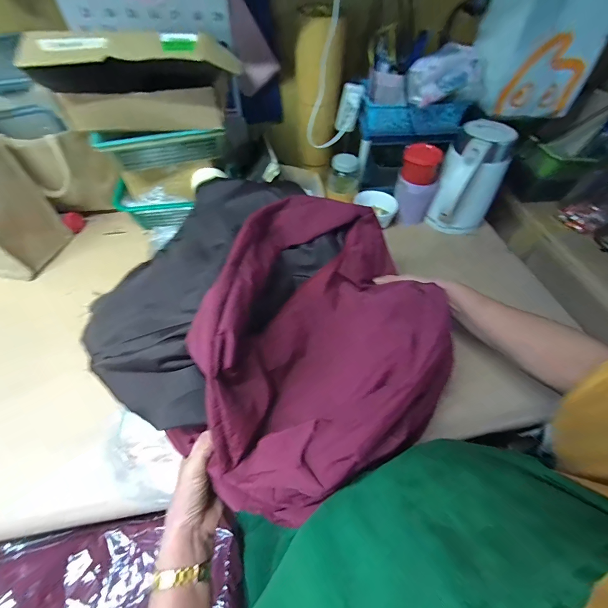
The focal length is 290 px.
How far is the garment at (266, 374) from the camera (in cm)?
36.9
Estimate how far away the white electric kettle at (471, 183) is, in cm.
66.4
